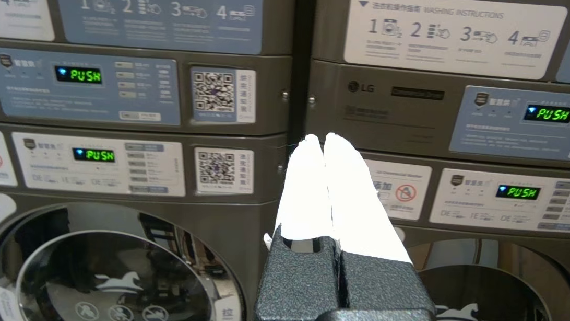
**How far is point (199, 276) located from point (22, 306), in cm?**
40.1 cm

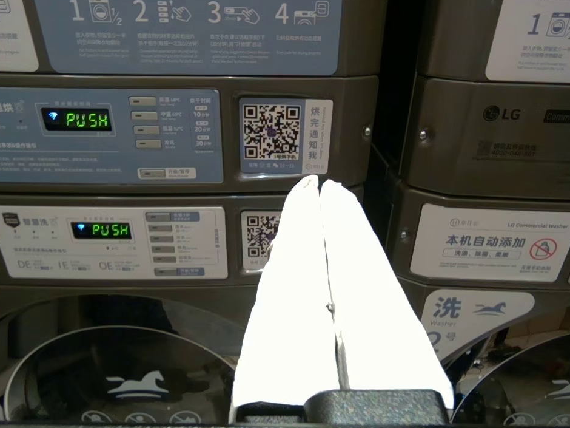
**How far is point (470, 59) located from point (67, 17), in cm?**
39.6 cm

